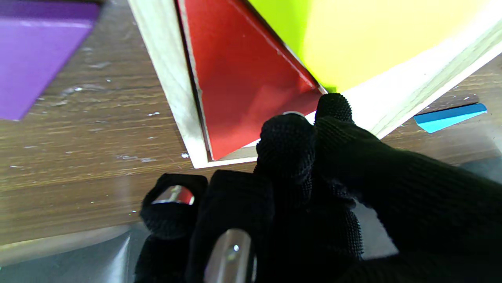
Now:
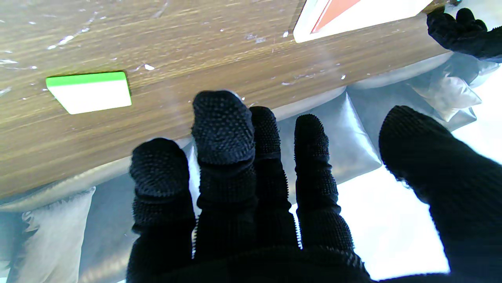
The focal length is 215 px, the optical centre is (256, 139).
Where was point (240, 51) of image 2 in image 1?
[129, 167]
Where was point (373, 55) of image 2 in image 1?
hidden
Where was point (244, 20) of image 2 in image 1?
[99, 145]
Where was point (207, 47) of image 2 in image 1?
[66, 165]
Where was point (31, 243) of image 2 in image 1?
out of view
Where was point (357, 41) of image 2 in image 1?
hidden
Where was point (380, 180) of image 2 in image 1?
out of view
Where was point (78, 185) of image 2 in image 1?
out of view
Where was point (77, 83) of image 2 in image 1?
out of view
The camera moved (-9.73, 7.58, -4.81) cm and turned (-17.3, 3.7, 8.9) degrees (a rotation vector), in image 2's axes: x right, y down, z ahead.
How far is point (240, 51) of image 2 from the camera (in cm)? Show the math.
Same point in image 1: (129, 167)
Lens distortion: small
Without the rotation = (129, 167) rotated by (17.3, -3.7, -8.9) degrees = (112, 123)
Disparity in x = 112 - 240 = -128 px
Pixels from centre = 112 - 256 = -144 px
Depth = (focal length × move right - pixels from centre × move ahead) / disparity = (215 × (-9.73) - (-144) × (-4.81)) / (-128) = (-2091.95 - 692.64) / (-128) = -2784.59 / (-128) = 21.8 cm
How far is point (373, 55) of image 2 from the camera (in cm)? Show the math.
Same point in image 1: hidden, so can't triangulate
Depth by eye ≈ 37.5 cm
